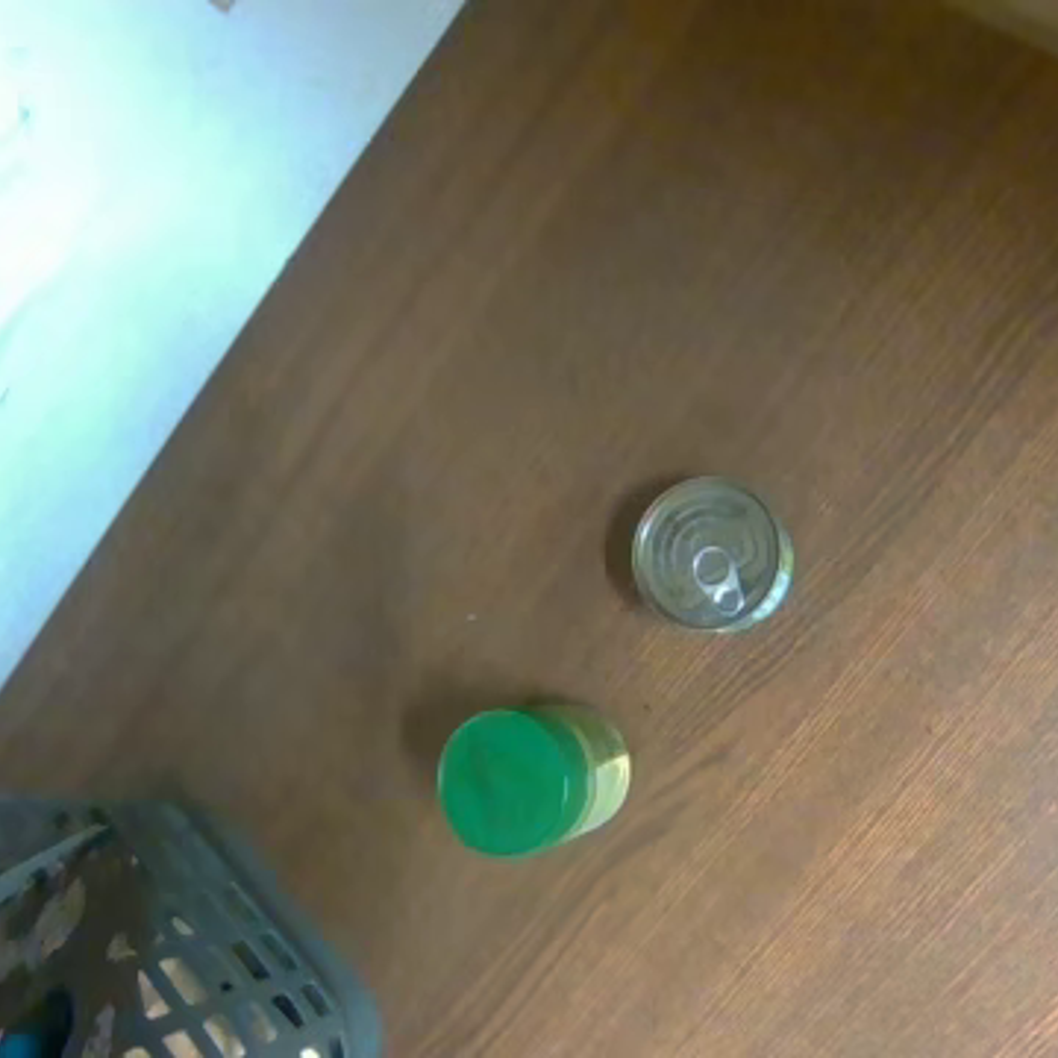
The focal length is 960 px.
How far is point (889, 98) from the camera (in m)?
0.499
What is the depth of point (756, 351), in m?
0.504
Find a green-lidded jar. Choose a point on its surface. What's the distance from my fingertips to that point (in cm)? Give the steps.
Where the fingertips would meet: pixel (641, 876), depth ≈ 9.5 cm
Green-lidded jar: pixel (539, 765), depth ≈ 42.2 cm
Forward = object depth - fingertip depth = 42.2 - 9.5 = 32.7 cm
Right of the fingertips ≈ -4.6 cm
Down from the fingertips ≈ 7.1 cm
Distance = √(forward² + right² + down²) = √(32.7² + (-4.6)² + 7.1²) = 33.8 cm
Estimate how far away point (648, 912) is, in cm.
48.2
